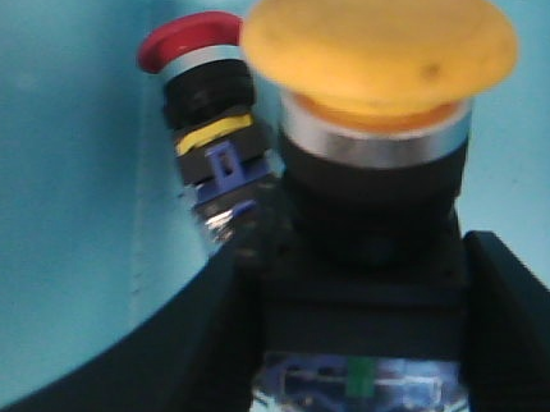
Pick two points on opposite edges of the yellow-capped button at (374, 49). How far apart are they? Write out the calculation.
True size ≈ 4.0 cm
Endpoints: (243, 49), (517, 49)
Size in the image = 517 - 243 = 274 px
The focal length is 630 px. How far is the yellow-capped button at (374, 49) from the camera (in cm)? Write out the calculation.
Distance = focal length · true size / size in the image = 630 · 4.0 / 274 = 9.2 cm
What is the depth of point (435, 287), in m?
0.095
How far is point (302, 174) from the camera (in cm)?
9.3
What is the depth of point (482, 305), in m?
0.100
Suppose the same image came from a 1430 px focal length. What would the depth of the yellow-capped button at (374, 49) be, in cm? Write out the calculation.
Distance = focal length · true size / size in the image = 1430 · 4.0 / 274 = 20.9 cm
